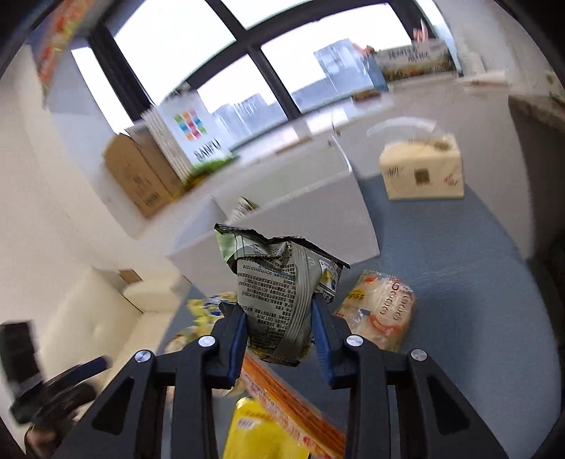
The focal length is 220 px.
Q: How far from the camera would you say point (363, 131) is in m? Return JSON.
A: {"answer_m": 0.375}
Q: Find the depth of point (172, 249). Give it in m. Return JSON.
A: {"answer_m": 0.317}
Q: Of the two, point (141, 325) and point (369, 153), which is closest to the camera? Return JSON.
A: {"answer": "point (369, 153)"}
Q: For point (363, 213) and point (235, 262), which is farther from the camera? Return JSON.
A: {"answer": "point (363, 213)"}
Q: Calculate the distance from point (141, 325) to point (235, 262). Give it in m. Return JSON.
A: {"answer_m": 1.222}
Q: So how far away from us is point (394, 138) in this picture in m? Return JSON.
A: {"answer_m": 0.282}
